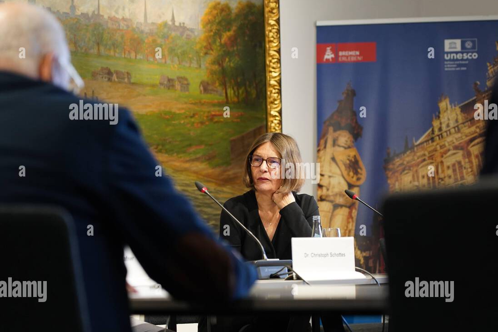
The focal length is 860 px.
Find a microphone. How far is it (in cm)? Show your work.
Location: (261, 264)
Edges: (197, 180), (279, 276)
Span in the image = sqrt((279 - 197)^2 + (276 - 180)^2) = 126 px
Actual span: about 49.9 cm
Distance from the camera = focal length * actual span / span in the image = 860 * 49.9 / 126 = 340.6 cm
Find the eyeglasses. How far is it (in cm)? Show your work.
Location: (71, 76)
Edges: (60, 57), (80, 91)
Span in the image = sqrt((80 - 60)^2 + (91 - 57)^2) = 39 px
Actual span: about 11.4 cm
Distance from the camera = focal length * actual span / span in the image = 860 * 11.4 / 39 = 251.4 cm
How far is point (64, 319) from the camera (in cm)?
220.3
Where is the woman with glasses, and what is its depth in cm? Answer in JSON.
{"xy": [270, 228], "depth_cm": 445.6}
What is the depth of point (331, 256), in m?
3.384
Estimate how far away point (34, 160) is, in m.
2.238
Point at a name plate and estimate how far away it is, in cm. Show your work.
Location: (325, 259)
Edges: (291, 253), (364, 275)
Span in the image = sqrt((364 - 291)^2 + (275 - 253)^2) = 76 px
Actual span: about 29.9 cm
Distance from the camera = focal length * actual span / span in the image = 860 * 29.9 / 76 = 338.3 cm
